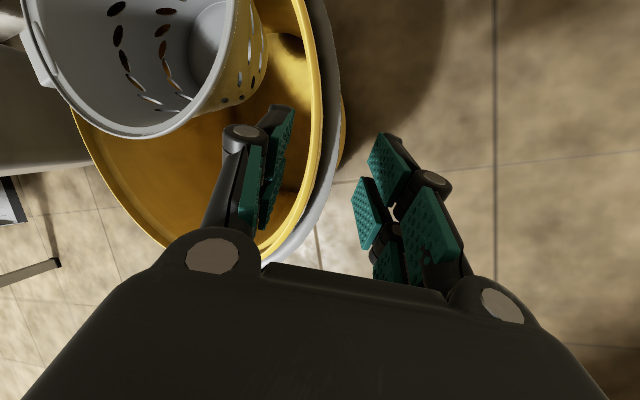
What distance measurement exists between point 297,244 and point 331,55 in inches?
6.83

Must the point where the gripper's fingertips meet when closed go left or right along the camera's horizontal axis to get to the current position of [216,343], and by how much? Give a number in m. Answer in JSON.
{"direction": "left", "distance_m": 0.016}

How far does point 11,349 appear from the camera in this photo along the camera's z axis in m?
1.046

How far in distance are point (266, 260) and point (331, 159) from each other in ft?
0.417

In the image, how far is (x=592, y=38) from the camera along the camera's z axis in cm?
31.8

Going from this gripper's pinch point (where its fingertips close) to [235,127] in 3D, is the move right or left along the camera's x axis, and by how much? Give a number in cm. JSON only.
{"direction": "left", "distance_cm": 3.4}

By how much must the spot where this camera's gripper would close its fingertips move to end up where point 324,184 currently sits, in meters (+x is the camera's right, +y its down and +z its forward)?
(0.000, 0.000, 0.086)

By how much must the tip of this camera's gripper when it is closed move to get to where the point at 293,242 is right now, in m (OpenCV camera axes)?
(-0.031, 0.058, 0.105)

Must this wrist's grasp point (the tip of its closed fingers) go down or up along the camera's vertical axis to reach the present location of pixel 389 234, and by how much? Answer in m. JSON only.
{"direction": "down", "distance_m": 0.031}

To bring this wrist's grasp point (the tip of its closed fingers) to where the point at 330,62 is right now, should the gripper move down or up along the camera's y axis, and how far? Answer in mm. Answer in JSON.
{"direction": "up", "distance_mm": 99}

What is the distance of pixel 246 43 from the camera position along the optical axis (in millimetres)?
208

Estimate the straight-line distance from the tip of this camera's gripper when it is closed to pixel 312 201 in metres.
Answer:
0.094

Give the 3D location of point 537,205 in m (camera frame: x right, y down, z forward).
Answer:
(0.356, 0.009, 0.377)

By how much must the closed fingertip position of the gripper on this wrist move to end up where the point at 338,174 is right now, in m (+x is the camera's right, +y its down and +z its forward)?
(0.033, -0.036, 0.328)

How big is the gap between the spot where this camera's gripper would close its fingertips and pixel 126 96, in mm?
263

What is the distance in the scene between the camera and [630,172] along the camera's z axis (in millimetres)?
337

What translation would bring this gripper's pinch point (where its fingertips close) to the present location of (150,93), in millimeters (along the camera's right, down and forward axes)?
(-203, -110, 142)

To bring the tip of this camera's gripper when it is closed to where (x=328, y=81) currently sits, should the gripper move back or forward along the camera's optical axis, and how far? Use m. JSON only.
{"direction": "forward", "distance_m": 0.066}

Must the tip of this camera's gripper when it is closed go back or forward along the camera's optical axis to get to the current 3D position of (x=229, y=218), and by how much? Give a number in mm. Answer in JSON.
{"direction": "back", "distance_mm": 75}
